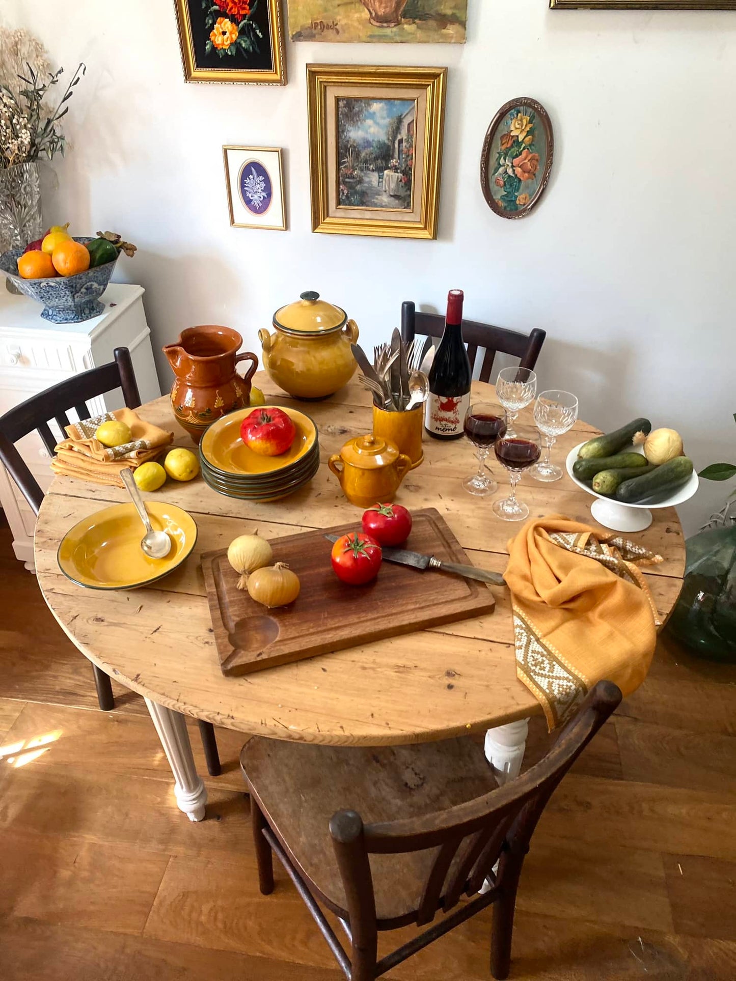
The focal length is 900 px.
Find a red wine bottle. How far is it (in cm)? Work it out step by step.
Position in the image: (450, 377)
Endpoints: (443, 439), (457, 289)
Apparent size = sqrt((457 - 443)^2 + (439 - 289)^2) = 151 px
Actual size ≈ 27.2 cm
Distance = focal length * actual size / apparent size = 900 * 27.2 / 151 = 162.1 cm
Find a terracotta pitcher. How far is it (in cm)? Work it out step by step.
Position in the image: (207, 376)
Endpoints: (197, 443), (215, 326)
Apparent size = sqrt((215 - 197)^2 + (443 - 326)^2) = 118 px
Actual size ≈ 20.9 cm
Distance = focal length * actual size / apparent size = 900 * 20.9 / 118 = 159.4 cm
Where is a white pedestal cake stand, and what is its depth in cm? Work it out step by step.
Position in the image: (628, 511)
Endpoints: (571, 479), (689, 499)
Apparent size = sqrt((689 - 571)^2 + (499 - 479)^2) = 120 px
Actual size ≈ 19.3 cm
Distance = focal length * actual size / apparent size = 900 * 19.3 / 120 = 144.8 cm
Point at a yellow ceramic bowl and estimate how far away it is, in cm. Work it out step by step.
Position in the image: (121, 549)
Endpoints: (59, 563), (196, 528)
Apparent size = sqrt((196 - 59)^2 + (563 - 528)^2) = 141 px
Actual size ≈ 21.8 cm
Distance = focal length * actual size / apparent size = 900 * 21.8 / 141 = 139.1 cm
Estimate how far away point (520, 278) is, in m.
2.047
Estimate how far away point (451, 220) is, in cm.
200.6
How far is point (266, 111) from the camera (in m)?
1.943
